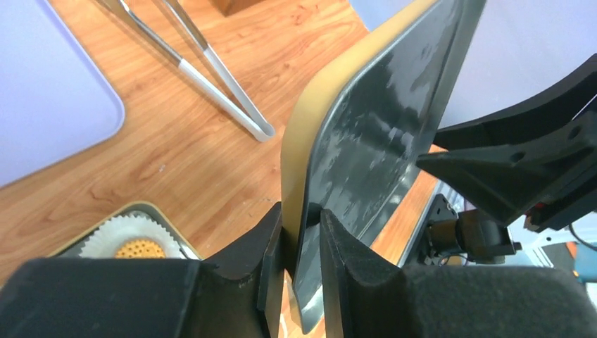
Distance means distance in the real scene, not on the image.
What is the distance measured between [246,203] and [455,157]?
0.838 ft

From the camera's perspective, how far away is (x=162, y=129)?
1.162ft

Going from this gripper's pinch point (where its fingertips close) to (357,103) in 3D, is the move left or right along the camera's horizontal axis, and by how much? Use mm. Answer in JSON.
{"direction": "right", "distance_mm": 21}

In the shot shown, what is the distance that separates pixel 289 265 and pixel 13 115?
314mm

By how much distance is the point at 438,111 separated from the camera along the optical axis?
0.229m

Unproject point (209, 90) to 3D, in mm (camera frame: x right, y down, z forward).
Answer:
(-119, -103, 383)

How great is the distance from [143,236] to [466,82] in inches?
27.16

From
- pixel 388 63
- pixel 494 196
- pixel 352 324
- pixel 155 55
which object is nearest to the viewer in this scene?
pixel 352 324

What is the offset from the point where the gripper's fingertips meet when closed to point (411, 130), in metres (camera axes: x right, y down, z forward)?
(0.072, -0.046, 0.051)

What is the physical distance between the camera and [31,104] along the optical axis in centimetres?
28.7

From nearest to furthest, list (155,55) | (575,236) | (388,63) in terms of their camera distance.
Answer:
1. (388,63)
2. (155,55)
3. (575,236)

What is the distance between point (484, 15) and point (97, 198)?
0.698m

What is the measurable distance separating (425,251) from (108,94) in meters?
0.544

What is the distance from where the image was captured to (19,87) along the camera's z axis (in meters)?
0.285

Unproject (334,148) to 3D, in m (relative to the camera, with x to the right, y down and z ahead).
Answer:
(0.012, -0.009, 0.120)

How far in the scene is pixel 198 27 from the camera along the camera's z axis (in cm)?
41.6

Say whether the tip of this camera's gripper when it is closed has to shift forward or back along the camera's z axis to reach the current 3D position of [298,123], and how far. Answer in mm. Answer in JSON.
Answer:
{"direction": "back", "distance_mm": 50}

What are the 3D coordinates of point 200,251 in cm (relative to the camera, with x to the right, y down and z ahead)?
(-11.7, 9.0, 34.4)

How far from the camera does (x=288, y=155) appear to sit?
10.2cm

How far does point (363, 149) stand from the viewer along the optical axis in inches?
5.82

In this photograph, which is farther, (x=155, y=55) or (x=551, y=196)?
(x=155, y=55)

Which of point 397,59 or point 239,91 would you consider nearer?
point 397,59

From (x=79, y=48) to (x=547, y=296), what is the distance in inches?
16.28

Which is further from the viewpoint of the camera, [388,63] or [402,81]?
[402,81]

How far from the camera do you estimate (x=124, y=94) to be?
340 mm

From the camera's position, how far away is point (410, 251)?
0.542 meters

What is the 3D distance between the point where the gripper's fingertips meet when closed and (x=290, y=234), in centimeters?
3.0
